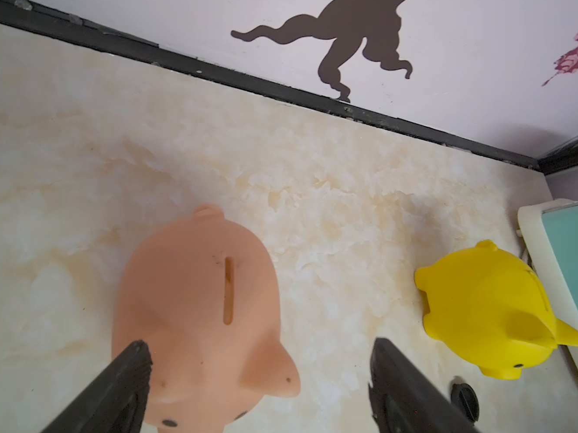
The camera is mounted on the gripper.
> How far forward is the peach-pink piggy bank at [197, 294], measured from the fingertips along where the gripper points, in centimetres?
Roughly 4.3 cm
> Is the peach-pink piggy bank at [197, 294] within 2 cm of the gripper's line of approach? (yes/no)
No
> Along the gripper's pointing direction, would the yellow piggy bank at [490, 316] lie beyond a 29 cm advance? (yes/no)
No
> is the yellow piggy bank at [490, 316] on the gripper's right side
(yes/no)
Yes
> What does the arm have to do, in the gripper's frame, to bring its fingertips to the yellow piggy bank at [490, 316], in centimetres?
21.8 cm right, 13.1 cm down and 13.1 cm forward
